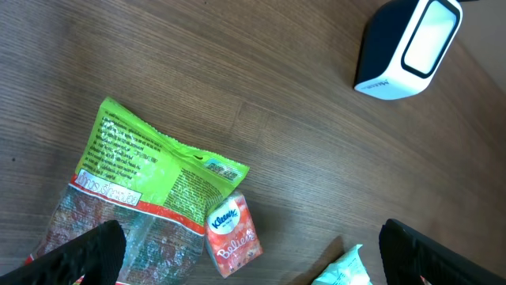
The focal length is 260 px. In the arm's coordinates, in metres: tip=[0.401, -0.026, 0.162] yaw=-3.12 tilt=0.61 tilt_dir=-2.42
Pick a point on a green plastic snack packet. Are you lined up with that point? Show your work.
Green plastic snack packet: pixel (150, 182)
Where the gripper would land, going straight down: (176, 171)
Error right in the picture ≈ -0.020 m
Error up in the picture ≈ -0.009 m
Picture right, in the arm's axes = (cos(yaw), sin(yaw)) = (cos(-3.12), sin(-3.12)) = (-1.000, -0.022)
Picture up, in the arm's axes = (-sin(yaw), cos(yaw)) = (0.022, -1.000)
Move = error right × picture right + error up × picture up = -0.020 × (-1.000, -0.022) + (-0.009) × (0.022, -1.000) = (0.020, 0.009) m
Target = tip + move = (0.401, -0.026) + (0.020, 0.009) = (0.421, -0.017) m
Length of the move = √(0.020² + 0.009²) = 0.022 m
Lined up (within 0.02 m)? 0.022 ≥ 0.02, so no
